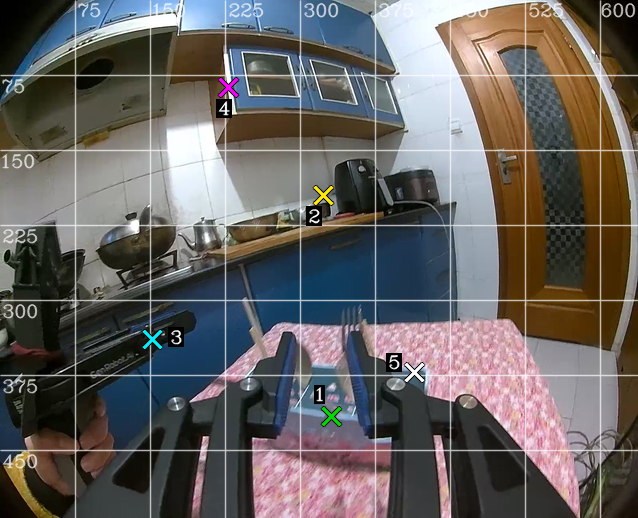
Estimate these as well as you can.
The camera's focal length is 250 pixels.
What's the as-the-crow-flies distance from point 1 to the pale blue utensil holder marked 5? Approx. 8.9 cm
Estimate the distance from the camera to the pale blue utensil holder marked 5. Approx. 20.8 cm
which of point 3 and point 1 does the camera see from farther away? Point 1
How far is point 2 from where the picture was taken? Approx. 136.4 cm
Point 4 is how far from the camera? Approx. 70.6 cm
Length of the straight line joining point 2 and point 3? Approx. 134.0 cm
